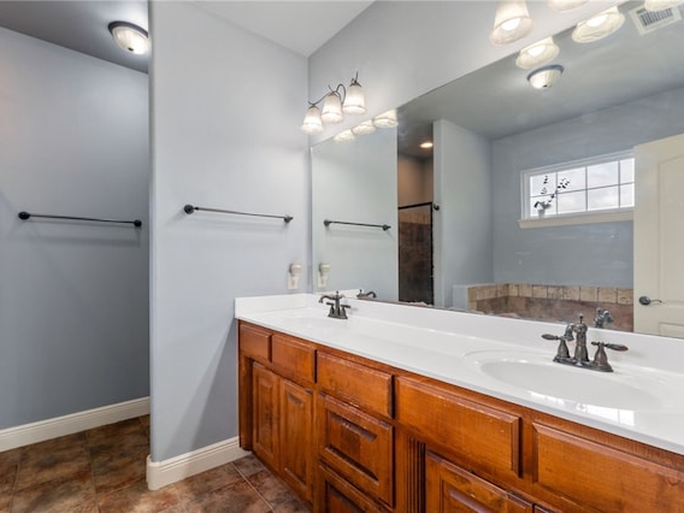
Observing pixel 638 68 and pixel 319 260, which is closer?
pixel 638 68

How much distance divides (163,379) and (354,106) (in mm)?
1751

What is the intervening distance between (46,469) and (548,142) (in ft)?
9.54

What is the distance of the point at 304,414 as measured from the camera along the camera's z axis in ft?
4.91

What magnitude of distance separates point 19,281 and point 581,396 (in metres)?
2.90

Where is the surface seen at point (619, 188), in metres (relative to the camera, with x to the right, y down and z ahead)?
(0.87, -0.21, 1.10)

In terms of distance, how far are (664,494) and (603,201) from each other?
2.77ft

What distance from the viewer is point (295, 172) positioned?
2.29 meters

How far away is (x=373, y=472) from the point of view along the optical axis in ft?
3.84

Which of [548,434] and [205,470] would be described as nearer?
[548,434]

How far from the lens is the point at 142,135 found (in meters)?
2.59

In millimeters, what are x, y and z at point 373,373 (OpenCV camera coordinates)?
(107, 394, 1171)

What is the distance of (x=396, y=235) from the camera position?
187 centimetres

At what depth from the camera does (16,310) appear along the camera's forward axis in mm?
2126

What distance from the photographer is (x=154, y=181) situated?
69.8 inches

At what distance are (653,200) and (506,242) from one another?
1.50ft

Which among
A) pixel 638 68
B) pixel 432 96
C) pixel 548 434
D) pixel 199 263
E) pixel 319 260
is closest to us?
pixel 548 434

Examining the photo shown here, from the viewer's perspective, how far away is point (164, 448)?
1.80 meters

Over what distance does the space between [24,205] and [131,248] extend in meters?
0.64

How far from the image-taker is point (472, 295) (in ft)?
4.79

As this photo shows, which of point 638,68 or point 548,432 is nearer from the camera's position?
point 548,432

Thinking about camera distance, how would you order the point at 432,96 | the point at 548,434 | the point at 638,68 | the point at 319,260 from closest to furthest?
1. the point at 548,434
2. the point at 638,68
3. the point at 432,96
4. the point at 319,260

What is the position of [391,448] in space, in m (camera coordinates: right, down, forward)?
(0.16, 0.61, 1.11)
